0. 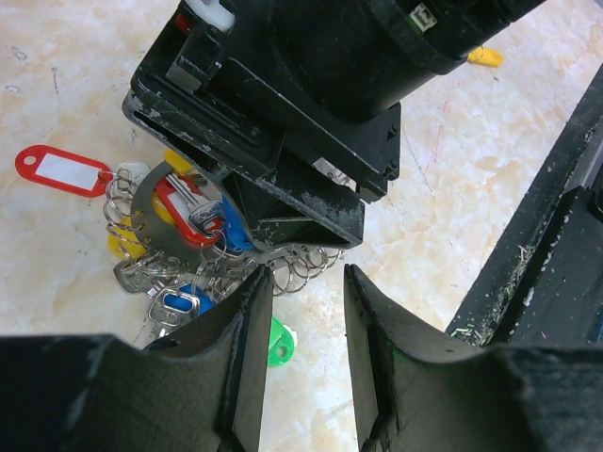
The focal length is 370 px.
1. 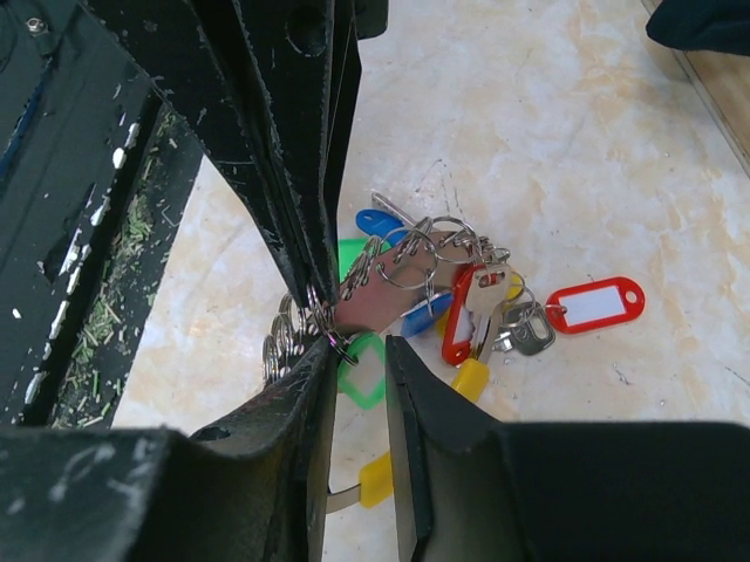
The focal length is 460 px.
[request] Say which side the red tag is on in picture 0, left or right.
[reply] Left.
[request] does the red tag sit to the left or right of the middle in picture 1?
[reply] Right.
